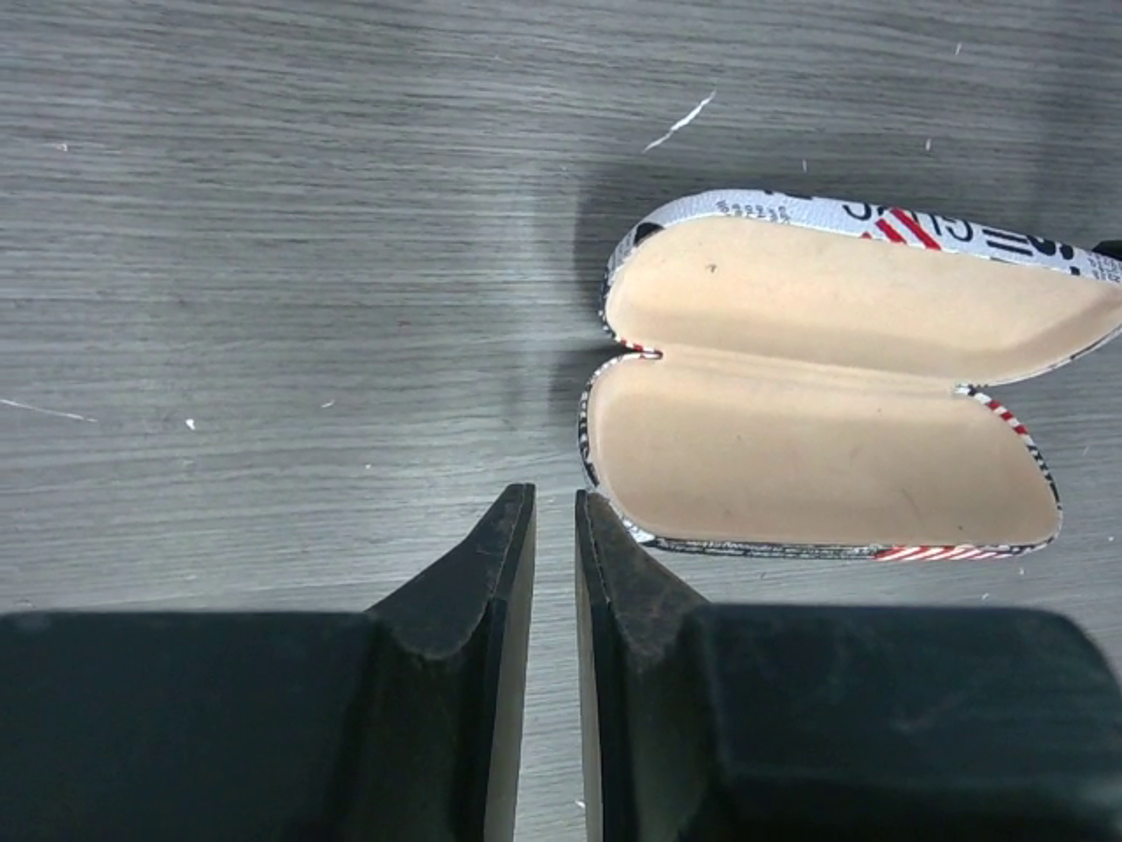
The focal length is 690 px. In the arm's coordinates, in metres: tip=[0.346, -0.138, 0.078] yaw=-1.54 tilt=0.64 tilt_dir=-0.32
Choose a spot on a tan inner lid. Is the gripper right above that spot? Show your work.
Tan inner lid: at (796, 416)
Where the gripper would land: (501, 421)
Offset right in the picture ~ 0.093 m
Offset up in the picture ~ -0.001 m
Picture right, in the arm's axes = (cos(yaw), sin(yaw)) = (cos(-1.54), sin(-1.54)) = (0.031, -1.000)
Picture up, in the arm's axes = (-sin(yaw), cos(yaw)) = (1.000, 0.031)
Move = offset right * picture right + offset up * picture up = 0.093 * (0.031, -1.000) + (-0.001) * (1.000, 0.031) = (0.002, -0.093) m
Goal = tip + move = (0.346, -0.138) + (0.002, -0.093) = (0.348, -0.231) m
Length of the move = sqrt(0.002**2 + (-0.093)**2) = 0.093 m
Lined up (within 0.02 m)? 0.093 >= 0.02, so no
